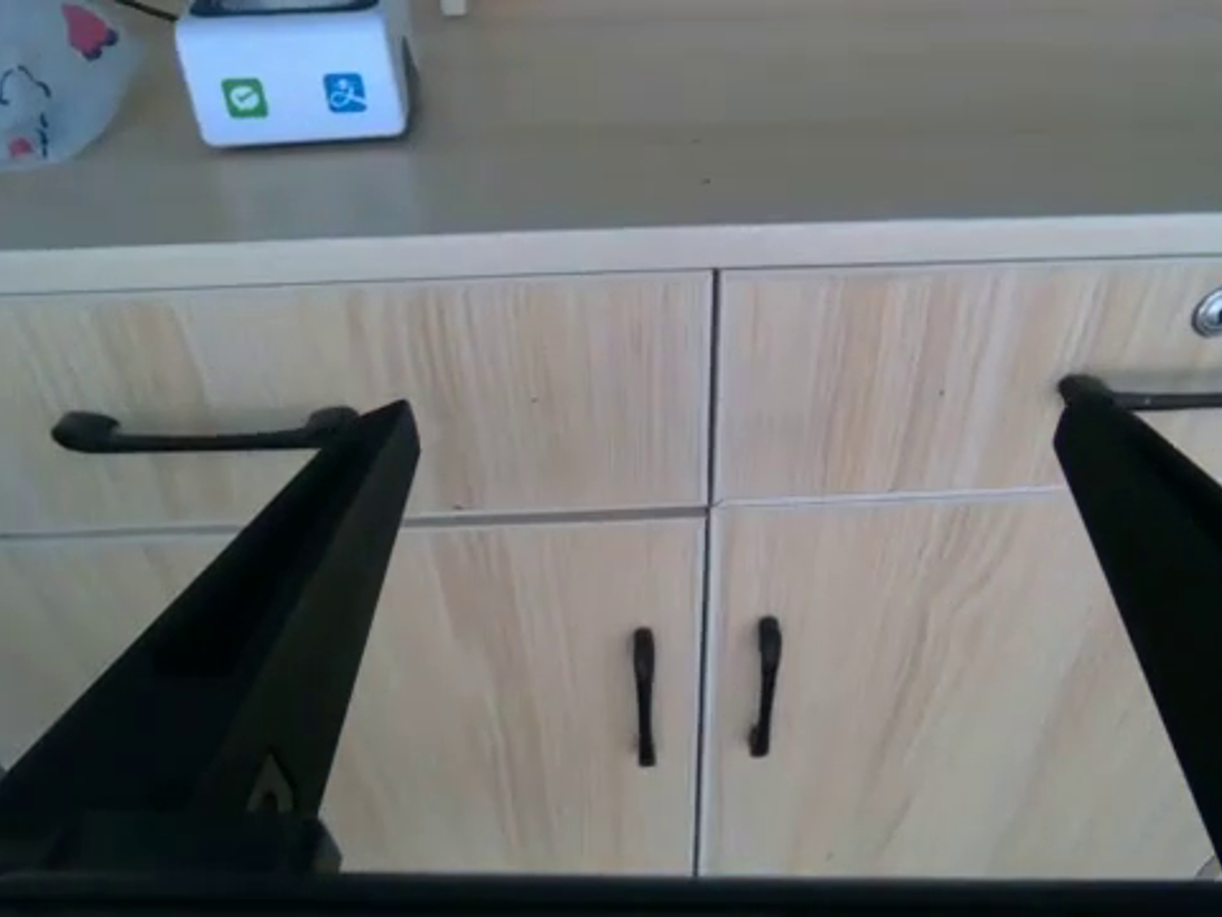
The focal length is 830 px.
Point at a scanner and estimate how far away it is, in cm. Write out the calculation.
Location: (294, 77)
Edges: (182, 73), (413, 73)
Size in pixels = 413 - 182 = 231 px
True size ~ 10.2 cm
Depth = focal length * true size / size in pixels = 830 * 10.2 / 231 = 36.6 cm
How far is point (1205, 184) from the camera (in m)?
0.367
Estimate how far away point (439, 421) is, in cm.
38.4
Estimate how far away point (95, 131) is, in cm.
41.3
